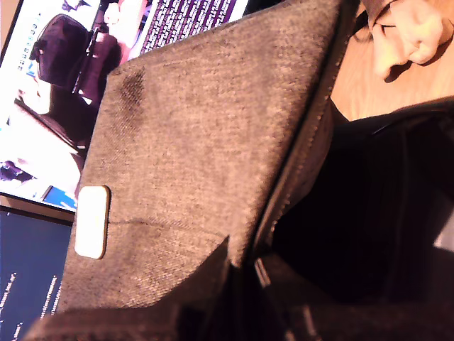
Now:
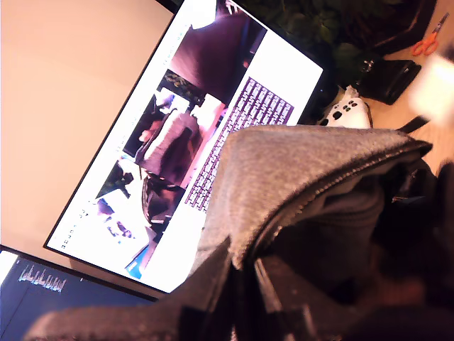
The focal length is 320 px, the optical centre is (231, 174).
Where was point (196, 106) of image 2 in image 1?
[113, 5]
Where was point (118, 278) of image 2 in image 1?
[48, 209]
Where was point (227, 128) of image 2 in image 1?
[154, 30]
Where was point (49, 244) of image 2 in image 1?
out of view
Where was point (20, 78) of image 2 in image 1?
out of view
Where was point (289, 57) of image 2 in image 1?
out of view
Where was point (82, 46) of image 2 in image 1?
out of view
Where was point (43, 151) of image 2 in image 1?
out of view
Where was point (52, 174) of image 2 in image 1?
out of view
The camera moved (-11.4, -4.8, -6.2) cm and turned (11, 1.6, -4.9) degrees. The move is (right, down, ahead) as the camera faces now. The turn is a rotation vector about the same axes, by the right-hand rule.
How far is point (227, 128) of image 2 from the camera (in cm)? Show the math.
In image 1: (154, 30)
Lens distortion: small
Without the rotation = (154, 30) rotated by (-11, -1.6, 4.9) degrees = (159, 92)
Shift in x = 159 - 227 = -68 px
Pixels from centre = 159 - 231 = -72 px
Depth = (focal length * move right - pixels from centre * move ahead) / shift = (320 * (-11.4) - (-72) * (-6.2)) / (-68) = (-3648 - 446.4) / (-68) = -4094.4 / (-68) = 60.2 cm
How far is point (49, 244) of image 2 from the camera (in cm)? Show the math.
In image 1: out of view, so can't triangulate
Depth ~ 50.7 cm
